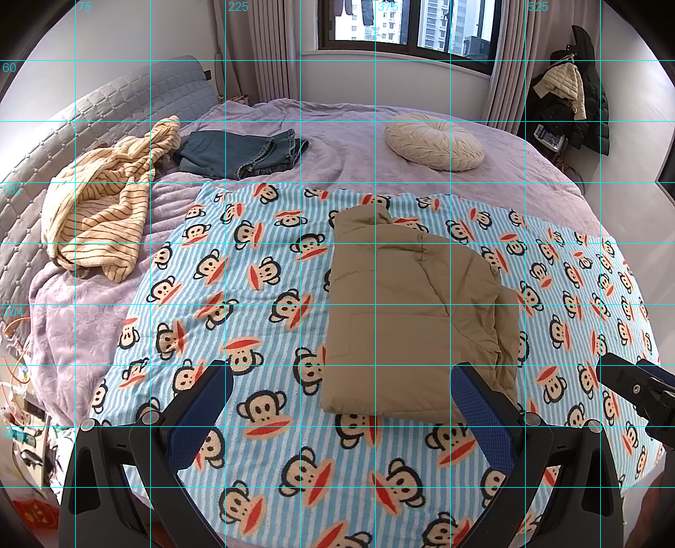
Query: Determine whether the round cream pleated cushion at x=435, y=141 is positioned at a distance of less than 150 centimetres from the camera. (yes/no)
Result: Yes.
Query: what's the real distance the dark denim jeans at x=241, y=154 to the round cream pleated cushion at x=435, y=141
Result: 66.1 centimetres.
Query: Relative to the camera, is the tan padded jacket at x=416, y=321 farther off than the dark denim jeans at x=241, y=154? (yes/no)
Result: No.
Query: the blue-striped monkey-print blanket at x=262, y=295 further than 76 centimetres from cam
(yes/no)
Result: No.
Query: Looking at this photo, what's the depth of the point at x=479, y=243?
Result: 55.9 centimetres.
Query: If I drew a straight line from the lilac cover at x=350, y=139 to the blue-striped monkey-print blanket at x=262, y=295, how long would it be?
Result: 76.4 centimetres.
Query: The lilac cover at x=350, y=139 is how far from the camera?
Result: 91.0 centimetres.
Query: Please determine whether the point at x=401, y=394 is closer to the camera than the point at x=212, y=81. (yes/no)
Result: Yes.
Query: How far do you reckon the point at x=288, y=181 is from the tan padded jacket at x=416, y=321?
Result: 58.9 centimetres.
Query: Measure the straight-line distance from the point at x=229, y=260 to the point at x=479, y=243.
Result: 58.2 centimetres.
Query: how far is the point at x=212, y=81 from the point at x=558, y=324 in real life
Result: 238.2 centimetres.
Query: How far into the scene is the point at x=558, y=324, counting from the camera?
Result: 41.8 centimetres.
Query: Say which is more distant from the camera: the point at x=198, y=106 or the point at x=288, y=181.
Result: The point at x=198, y=106.
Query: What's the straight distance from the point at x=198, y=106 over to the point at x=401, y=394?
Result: 155.6 centimetres.
